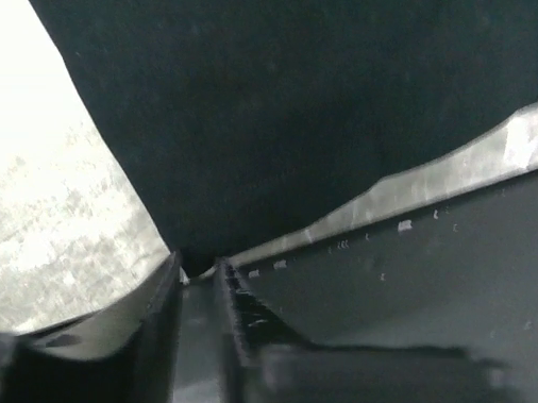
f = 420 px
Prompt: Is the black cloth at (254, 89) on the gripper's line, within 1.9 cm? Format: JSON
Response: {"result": false}

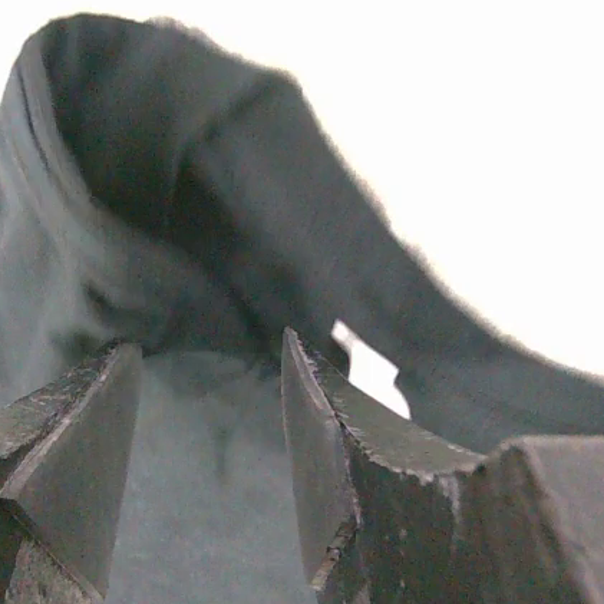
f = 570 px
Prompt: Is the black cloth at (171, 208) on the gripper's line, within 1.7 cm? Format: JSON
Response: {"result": false}

